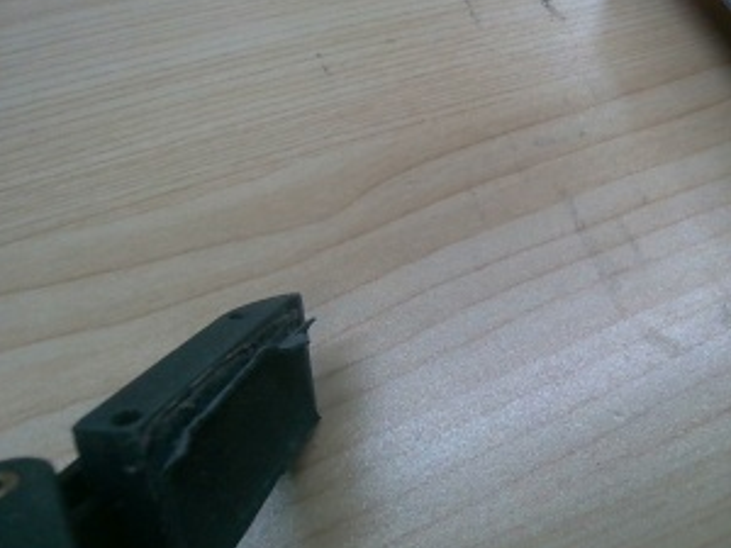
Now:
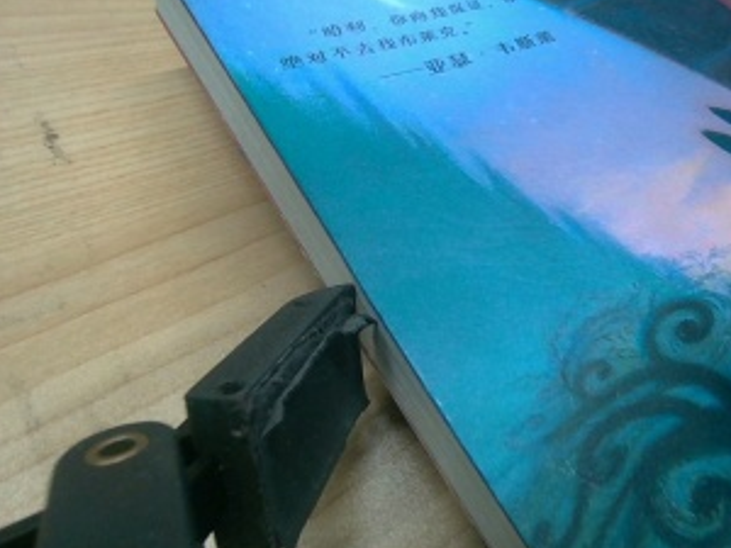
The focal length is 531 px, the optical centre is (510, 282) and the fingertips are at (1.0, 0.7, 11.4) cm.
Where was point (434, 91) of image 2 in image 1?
out of view
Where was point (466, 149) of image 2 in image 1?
out of view
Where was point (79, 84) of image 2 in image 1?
out of view
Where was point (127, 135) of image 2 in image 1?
out of view
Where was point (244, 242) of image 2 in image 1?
[723, 97]
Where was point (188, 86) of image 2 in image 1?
out of view
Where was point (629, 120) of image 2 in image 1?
out of view
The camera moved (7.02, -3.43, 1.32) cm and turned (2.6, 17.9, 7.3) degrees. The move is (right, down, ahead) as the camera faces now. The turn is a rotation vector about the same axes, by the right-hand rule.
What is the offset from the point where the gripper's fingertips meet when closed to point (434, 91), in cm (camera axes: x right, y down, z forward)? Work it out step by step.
Match in image 1: out of view, so can't triangulate
Depth by eye ≈ 11.8 cm
Right of the camera = (x − centre x) × depth ÷ focal length = (434 − 510) × 11.8 ÷ 531 = -1.7 cm
Down from the camera = (y − centre y) × depth ÷ focal length = (91 − 282) × 11.8 ÷ 531 = -4.2 cm
From the fingertips = (right, down, depth) − fingertips = (-1.7, -4.2, 11.8) − (1.0, 0.7, 11.4) = (-2.7, -4.9, 0.4) cm
Between the fingers? no
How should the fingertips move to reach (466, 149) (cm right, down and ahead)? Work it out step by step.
Match in image 1: out of view, so can't triangulate
Depth by eye ≈ 10.8 cm
Right of the camera = (x − centre x) × depth ÷ focal length = (466 − 510) × 10.8 ÷ 531 = -0.9 cm
Down from the camera = (y − centre y) × depth ÷ focal length = (149 − 282) × 10.8 ÷ 531 = -2.7 cm
From the fingertips = (right, down, depth) − fingertips = (-0.9, -2.7, 10.8) − (1.0, 0.7, 11.4) = (-1.9, -3.4, -0.6) cm
Between the fingers? no
